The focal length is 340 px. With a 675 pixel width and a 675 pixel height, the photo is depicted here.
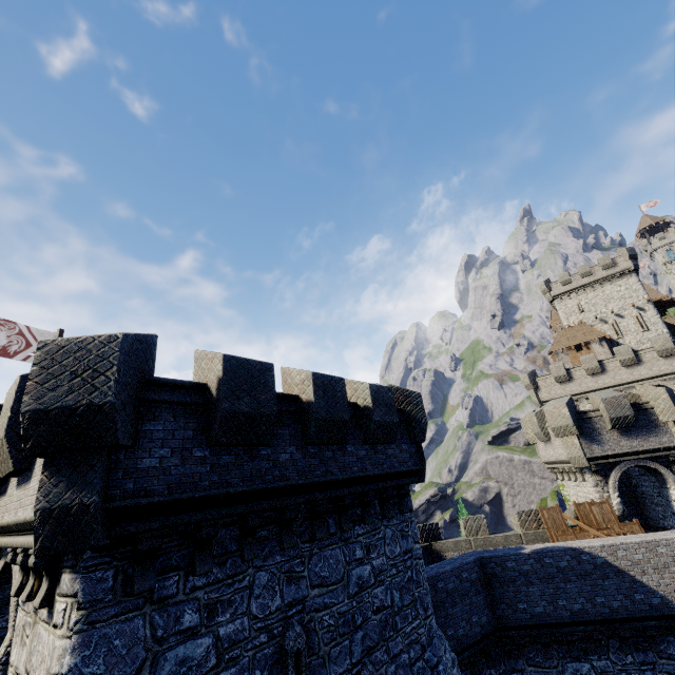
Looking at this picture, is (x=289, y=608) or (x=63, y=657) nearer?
(x=63, y=657)

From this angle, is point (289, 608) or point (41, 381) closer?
point (41, 381)

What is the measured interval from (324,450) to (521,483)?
7924cm

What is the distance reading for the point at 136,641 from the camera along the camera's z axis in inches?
204

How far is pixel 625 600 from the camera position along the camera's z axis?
1375 cm

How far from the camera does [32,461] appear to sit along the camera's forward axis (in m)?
6.34

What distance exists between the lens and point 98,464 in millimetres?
5121

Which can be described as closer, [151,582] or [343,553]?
[151,582]

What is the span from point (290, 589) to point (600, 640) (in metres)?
15.0

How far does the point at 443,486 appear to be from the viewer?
72250 mm

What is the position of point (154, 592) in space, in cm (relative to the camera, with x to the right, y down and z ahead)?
(-301, 419, 555)

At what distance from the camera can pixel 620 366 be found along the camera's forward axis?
3453 centimetres

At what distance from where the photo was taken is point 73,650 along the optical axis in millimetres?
4730

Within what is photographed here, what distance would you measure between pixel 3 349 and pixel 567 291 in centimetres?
5983

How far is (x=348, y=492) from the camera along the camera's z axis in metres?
9.07

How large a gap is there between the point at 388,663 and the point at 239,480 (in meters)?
6.55

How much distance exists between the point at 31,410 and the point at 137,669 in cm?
420

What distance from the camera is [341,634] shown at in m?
7.86

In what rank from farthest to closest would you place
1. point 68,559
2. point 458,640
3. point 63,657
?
point 458,640 → point 68,559 → point 63,657

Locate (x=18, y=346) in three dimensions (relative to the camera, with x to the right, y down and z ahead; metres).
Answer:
(-11.56, 0.32, 12.23)

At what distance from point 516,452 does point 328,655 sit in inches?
3135

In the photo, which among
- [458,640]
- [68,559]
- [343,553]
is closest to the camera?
[68,559]

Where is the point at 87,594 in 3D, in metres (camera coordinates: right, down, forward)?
(-3.72, 3.81, 5.01)
